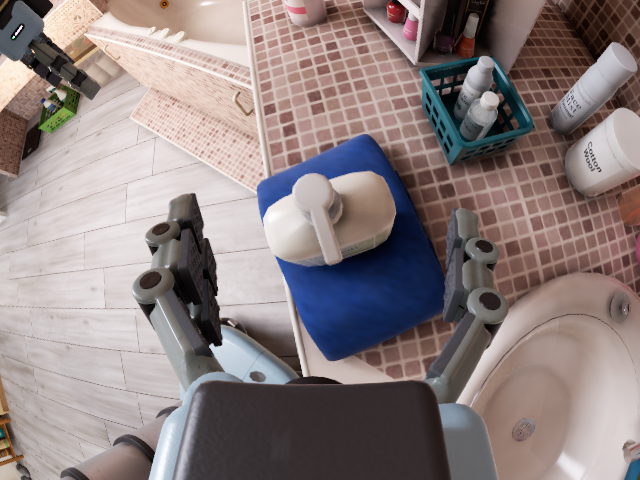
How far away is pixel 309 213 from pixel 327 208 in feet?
0.03

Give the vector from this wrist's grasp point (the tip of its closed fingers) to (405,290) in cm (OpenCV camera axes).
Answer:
(8.3, 5.7, 15.5)

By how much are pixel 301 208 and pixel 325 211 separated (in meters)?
0.01

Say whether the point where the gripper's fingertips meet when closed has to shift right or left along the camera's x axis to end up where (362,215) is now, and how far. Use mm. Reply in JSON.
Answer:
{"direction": "right", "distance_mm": 26}

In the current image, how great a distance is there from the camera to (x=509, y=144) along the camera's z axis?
0.33 m

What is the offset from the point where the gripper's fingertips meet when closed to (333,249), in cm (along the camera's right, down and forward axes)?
(0.4, 1.1, 1.8)

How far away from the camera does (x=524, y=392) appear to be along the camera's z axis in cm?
39.3

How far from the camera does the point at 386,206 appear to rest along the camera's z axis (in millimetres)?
212

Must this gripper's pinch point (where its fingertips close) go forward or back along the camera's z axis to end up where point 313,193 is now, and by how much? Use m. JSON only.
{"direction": "forward", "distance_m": 0.024}

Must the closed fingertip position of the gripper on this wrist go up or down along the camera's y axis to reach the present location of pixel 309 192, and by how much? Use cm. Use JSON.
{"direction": "up", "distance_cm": 2.0}

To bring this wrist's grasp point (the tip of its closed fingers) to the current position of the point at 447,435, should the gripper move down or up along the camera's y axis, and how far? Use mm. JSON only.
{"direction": "down", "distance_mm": 41}

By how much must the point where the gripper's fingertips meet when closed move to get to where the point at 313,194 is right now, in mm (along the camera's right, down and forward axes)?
(-7, -19, 24)

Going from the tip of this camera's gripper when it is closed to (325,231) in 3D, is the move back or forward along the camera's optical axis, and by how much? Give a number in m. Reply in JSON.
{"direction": "forward", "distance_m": 0.020}

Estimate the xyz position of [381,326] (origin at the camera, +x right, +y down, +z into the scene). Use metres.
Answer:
(0.064, 0.090, 0.311)

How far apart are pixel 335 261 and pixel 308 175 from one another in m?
0.05

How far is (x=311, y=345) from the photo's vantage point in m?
0.36

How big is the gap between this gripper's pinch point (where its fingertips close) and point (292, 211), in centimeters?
7.4

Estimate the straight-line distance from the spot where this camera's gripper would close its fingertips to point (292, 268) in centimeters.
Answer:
19.0

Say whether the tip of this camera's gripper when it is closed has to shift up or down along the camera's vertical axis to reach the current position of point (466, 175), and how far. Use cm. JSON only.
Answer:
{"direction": "up", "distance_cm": 7.5}

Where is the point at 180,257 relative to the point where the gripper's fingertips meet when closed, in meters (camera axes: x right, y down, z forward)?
(-0.050, 0.012, -0.049)
